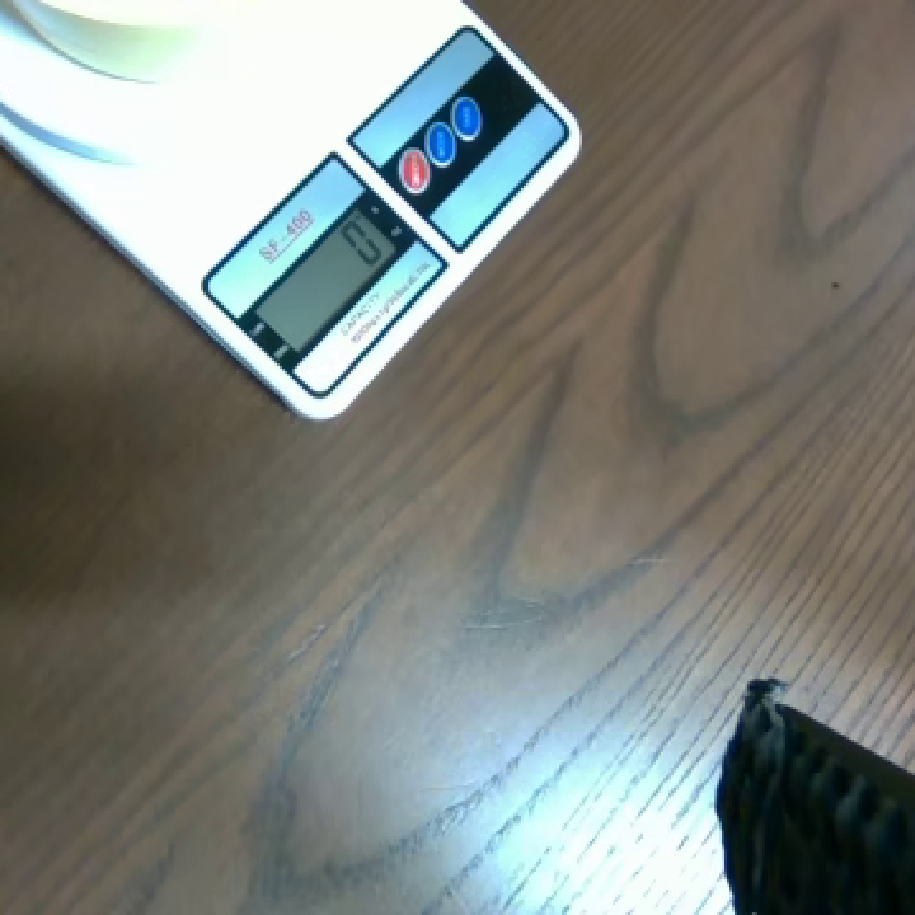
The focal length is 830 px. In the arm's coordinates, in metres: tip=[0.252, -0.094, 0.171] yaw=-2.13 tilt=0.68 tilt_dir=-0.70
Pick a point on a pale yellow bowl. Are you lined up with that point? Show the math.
Pale yellow bowl: at (130, 41)
Going straight down, the gripper lands at: (279, 676)
Offset right in the image ≈ -0.049 m
Offset up in the image ≈ 0.176 m
Image right, in the arm's axes = (cos(yaw), sin(yaw)) = (cos(-2.13), sin(-2.13)) = (-0.531, -0.848)
Image up, in the arm's axes = (-sin(yaw), cos(yaw)) = (0.848, -0.531)
Move = offset right × image right + offset up × image up = -0.049 × (-0.531, -0.848) + 0.176 × (0.848, -0.531) = (0.175, -0.052) m
Goal = tip + move = (0.252, -0.094) + (0.175, -0.052) = (0.427, -0.146) m
Length of the move = √(0.175² + (-0.052)²) = 0.183 m
Lined up (within 0.02 m)? 0.183 ≥ 0.02, so no
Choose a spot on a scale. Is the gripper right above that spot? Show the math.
Scale: at (313, 176)
Going straight down, the gripper lands at: (279, 676)
Offset right in the image ≈ 0.006 m
Offset up in the image ≈ 0.163 m
Image right, in the arm's axes = (cos(yaw), sin(yaw)) = (cos(-2.13), sin(-2.13)) = (-0.531, -0.848)
Image up, in the arm's axes = (-sin(yaw), cos(yaw)) = (0.848, -0.531)
Move = offset right × image right + offset up × image up = 0.006 × (-0.531, -0.848) + 0.163 × (0.848, -0.531) = (0.135, -0.092) m
Goal = tip + move = (0.252, -0.094) + (0.135, -0.092) = (0.387, -0.186) m
Length of the move = √(0.135² + (-0.092)²) = 0.163 m
Lined up (within 0.02 m)? 0.163 ≥ 0.02, so no
